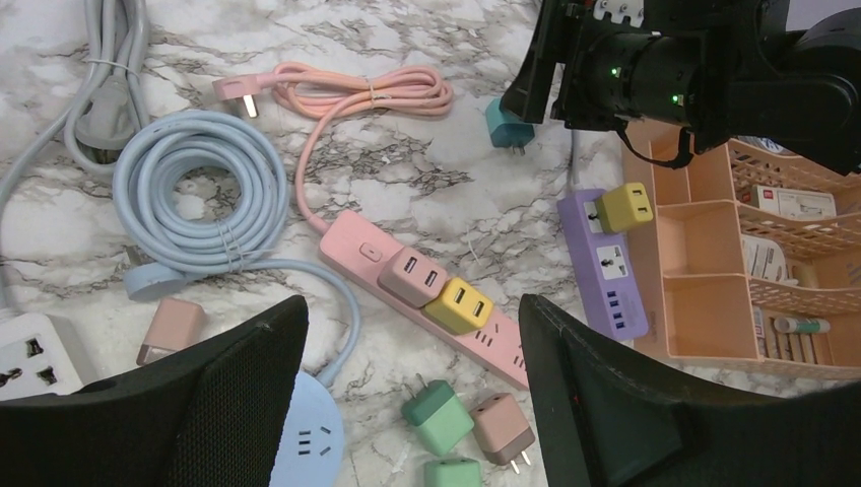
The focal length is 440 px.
If a robot asked for the leftmost of the pink strip near column 354, row 238 and the white strip near column 30, row 355 picked the pink strip near column 354, row 238, did it make a mistake? yes
In this photo, which edge of the white strip near column 30, row 355 faces toward the pink strip near column 354, row 238: left or right? right
